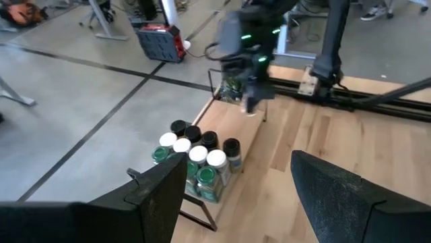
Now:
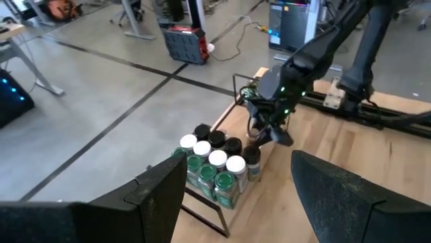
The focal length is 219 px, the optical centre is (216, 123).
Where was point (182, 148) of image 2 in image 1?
[163, 147]
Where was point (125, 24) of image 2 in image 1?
[96, 26]
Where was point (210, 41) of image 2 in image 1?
[185, 38]
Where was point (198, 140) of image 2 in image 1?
[177, 138]
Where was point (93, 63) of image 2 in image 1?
[64, 69]
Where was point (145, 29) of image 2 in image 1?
[117, 30]
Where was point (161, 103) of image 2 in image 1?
[141, 105]
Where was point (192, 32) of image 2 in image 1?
[166, 30]
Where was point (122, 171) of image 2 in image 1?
[106, 178]
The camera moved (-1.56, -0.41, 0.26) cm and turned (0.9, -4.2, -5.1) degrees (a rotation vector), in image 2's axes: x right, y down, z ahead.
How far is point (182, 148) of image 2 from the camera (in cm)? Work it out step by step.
In image 1: (163, 147)
Lens distortion: small
With the camera's turn undone = (163, 147) rotated by (-0.9, 4.2, 5.1) degrees = (178, 146)
Disparity in x = 178 - 182 = -4 px, too small to triangulate
Depth by eye ≈ 56.5 cm
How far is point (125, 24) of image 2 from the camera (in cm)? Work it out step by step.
In image 1: (96, 26)
Lens distortion: small
With the camera's turn undone = (96, 26) rotated by (-0.9, 4.2, 5.1) degrees = (125, 24)
Disparity in x = 125 - 125 = 0 px, too small to triangulate
Depth by eye ≈ 396.4 cm
